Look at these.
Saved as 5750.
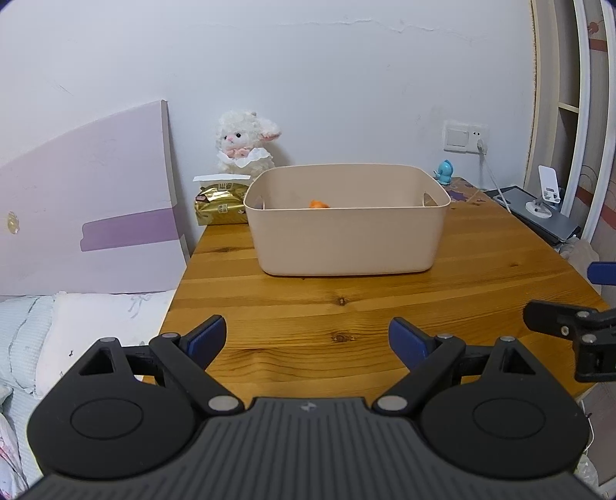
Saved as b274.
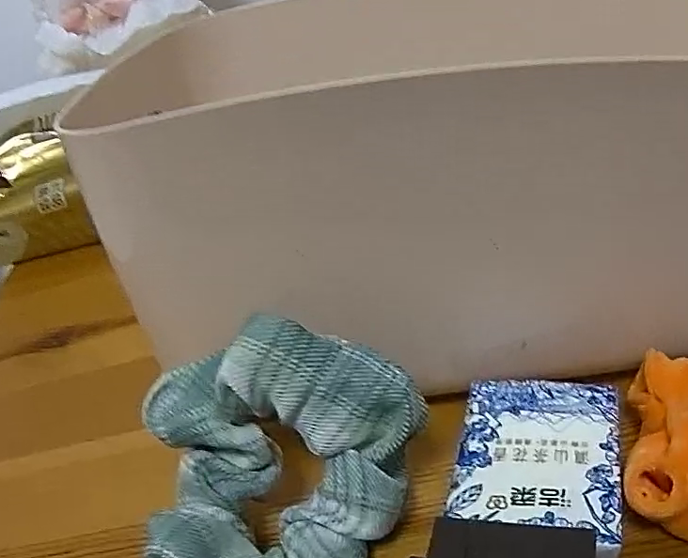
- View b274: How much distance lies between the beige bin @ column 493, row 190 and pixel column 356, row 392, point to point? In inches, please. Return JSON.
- {"answer_in": 2.6}
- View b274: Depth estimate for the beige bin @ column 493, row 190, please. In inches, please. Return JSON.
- {"answer_in": 7.4}
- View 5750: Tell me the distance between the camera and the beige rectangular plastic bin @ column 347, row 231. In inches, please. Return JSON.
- {"answer_in": 14.7}
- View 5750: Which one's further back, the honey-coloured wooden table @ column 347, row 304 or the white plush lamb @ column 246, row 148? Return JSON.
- {"answer": "white plush lamb"}
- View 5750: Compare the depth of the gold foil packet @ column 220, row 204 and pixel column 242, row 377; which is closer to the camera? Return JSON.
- {"answer": "pixel column 242, row 377"}
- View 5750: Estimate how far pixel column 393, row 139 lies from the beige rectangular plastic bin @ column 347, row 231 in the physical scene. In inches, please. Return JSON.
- {"answer_in": 20.7}
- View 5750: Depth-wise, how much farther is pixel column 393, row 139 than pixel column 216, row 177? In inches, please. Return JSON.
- {"answer_in": 7.3}
